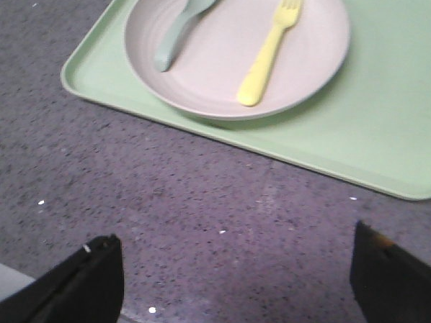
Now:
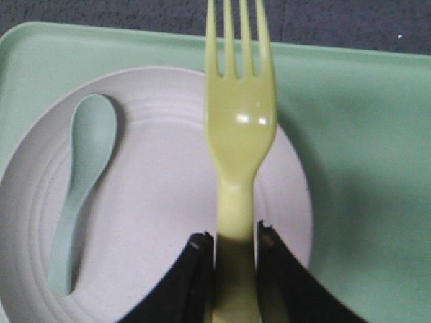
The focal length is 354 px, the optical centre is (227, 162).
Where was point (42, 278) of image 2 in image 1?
[151, 53]
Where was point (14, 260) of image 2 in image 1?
[138, 35]
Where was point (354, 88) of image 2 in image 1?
out of view
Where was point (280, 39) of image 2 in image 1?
out of view
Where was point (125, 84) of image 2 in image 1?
out of view
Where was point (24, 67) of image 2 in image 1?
out of view
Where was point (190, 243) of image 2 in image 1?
on the gripper
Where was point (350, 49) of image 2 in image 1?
out of view
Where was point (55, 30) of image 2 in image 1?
out of view
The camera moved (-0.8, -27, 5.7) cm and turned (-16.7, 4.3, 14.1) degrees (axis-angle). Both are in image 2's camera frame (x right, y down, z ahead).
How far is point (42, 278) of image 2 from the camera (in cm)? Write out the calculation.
Same point in image 1: (151, 53)
Lens distortion: small
Without the rotation = (151, 53) rotated by (16.7, -4.3, -14.1) degrees = (67, -47)
Parallax in y = -47 - 278 = -325 px
Pixels from centre = -47 - 162 = -209 px
Depth = (focal length × move down - pixels from centre × move ahead) / parallax = (354 × (-27) - (-209) × 5.7) / (-325) = (-9558 - (-1191.3)) / (-325) = -8366.7 / (-325) = 25.7 cm
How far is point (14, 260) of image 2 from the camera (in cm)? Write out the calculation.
Same point in image 1: (138, 35)
Lens distortion: small
Without the rotation = (138, 35) rotated by (16.7, -4.3, -14.1) degrees = (44, -68)
Parallax in y = -68 - 260 = -328 px
Pixels from centre = -68 - 162 = -230 px
Depth = (focal length × move down - pixels from centre × move ahead) / parallax = (354 × (-27) - (-230) × 5.7) / (-328) = (-9558 - (-1311)) / (-328) = -8247 / (-328) = 25.1 cm
